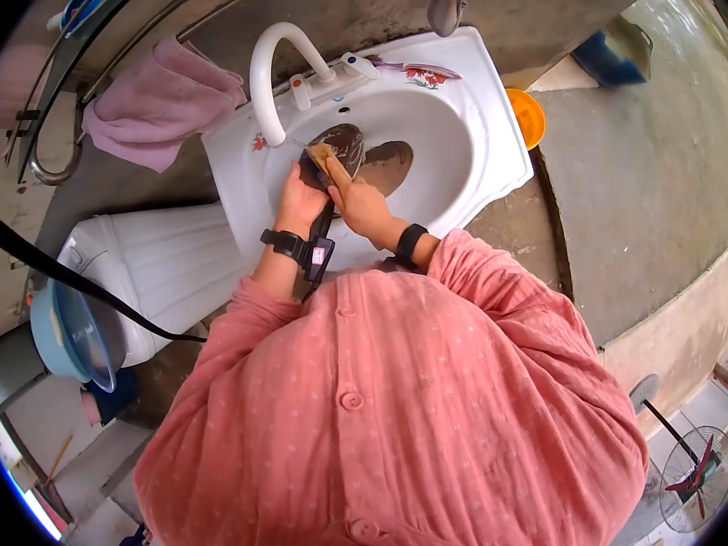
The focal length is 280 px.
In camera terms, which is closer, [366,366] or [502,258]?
[366,366]

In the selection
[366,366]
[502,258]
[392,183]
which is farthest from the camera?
[392,183]

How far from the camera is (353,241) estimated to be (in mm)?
574

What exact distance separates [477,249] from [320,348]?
0.756ft

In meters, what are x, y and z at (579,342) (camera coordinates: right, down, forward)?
(0.206, 0.071, 0.206)

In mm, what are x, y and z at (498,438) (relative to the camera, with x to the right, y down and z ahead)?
(80, 103, 135)

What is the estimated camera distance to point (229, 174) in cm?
51.0

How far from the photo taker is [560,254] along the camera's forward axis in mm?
1105

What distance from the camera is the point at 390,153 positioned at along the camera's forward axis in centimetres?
55.8

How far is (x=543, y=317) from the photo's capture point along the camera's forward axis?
24.2 cm

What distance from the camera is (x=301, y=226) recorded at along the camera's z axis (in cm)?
41.9

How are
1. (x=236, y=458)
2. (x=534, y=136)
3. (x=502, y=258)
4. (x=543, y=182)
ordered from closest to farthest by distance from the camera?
1. (x=236, y=458)
2. (x=502, y=258)
3. (x=534, y=136)
4. (x=543, y=182)

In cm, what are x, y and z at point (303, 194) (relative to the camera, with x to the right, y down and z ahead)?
(-9.9, -12.5, 43.3)

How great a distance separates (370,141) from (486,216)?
0.82 metres

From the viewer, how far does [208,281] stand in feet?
2.87

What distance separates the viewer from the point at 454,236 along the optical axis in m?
0.35

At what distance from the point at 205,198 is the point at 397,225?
2.672ft

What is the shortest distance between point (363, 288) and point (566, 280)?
130.9 centimetres

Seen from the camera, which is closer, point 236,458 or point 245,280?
point 236,458

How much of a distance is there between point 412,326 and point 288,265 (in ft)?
0.77

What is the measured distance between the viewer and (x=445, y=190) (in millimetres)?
544

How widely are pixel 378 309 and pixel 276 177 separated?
379mm

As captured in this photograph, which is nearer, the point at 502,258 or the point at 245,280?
the point at 502,258
